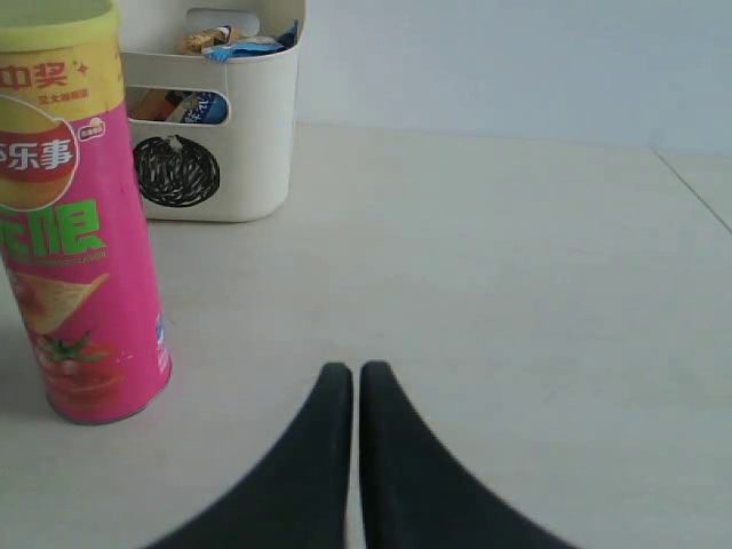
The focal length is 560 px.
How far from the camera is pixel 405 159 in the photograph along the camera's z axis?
0.60m

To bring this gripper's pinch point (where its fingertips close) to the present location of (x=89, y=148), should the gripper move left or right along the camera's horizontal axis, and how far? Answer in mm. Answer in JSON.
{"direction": "left", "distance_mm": 111}

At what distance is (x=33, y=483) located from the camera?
0.28 metres

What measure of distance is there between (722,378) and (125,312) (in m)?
0.37

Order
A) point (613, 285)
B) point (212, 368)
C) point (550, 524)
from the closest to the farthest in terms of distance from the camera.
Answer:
point (550, 524) < point (212, 368) < point (613, 285)

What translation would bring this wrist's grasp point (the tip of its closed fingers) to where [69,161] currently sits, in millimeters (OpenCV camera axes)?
(-118, -68, 108)

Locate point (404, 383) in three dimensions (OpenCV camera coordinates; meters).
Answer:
(0.025, 0.083, 0.350)

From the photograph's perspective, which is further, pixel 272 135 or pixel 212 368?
pixel 272 135

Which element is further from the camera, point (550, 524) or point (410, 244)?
point (410, 244)

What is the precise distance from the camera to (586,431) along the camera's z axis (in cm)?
33.2

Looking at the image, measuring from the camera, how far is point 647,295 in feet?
1.45

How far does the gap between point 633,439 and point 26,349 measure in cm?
36.7

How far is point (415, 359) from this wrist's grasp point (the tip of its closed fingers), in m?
0.25

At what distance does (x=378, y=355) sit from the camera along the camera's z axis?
1.208 feet

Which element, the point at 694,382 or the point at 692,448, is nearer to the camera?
the point at 692,448

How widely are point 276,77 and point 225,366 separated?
0.677 feet

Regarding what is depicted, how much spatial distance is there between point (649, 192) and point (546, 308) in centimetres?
24.7

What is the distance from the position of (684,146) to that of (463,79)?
10.77 inches

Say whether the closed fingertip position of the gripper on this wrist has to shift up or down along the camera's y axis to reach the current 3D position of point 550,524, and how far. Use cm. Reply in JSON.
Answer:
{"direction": "down", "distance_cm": 10.5}

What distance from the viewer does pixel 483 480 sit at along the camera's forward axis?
301 millimetres

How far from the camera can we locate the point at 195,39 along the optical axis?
0.46 m

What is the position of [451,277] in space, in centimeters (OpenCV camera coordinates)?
(6.8, 2.1, 44.1)

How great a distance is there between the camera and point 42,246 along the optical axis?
0.24 meters

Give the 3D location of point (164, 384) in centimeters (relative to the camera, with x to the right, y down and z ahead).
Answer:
(-11.7, 7.8, 33.1)

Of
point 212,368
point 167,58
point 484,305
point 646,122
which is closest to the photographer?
point 212,368

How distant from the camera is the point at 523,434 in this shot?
0.33m
